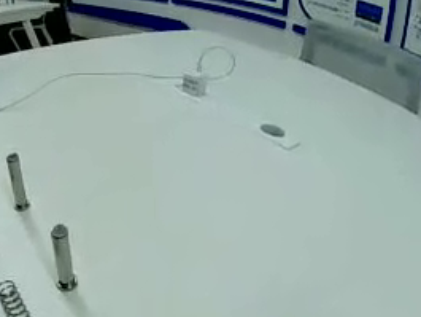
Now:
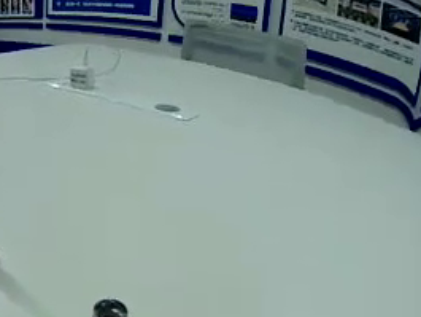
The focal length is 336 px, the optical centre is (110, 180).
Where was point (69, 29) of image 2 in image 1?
[195, 6]
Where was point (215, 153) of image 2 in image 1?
[303, 196]
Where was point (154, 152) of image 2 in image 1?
[245, 187]
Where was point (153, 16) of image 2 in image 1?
[279, 3]
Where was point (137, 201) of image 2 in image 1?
[212, 245]
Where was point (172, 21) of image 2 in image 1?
[297, 11]
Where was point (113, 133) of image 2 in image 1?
[212, 157]
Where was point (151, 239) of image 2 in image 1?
[211, 289]
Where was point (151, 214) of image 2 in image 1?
[220, 262]
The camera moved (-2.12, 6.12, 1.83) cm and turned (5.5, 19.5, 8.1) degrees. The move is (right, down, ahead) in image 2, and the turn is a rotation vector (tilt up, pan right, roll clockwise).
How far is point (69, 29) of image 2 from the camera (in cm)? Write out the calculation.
Same point in image 1: (195, 6)
Lens distortion: too large to triangulate
Estimated depth ≈ 269.2 cm
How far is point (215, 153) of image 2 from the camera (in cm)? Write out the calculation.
Same point in image 1: (303, 196)
Lens distortion: too large to triangulate
Estimated depth ≈ 36.7 cm
